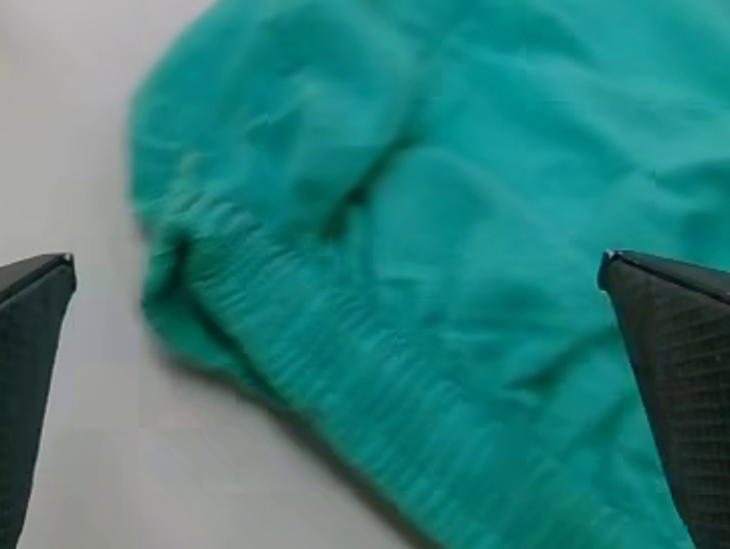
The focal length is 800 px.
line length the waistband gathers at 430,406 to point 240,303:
0.042 metres.
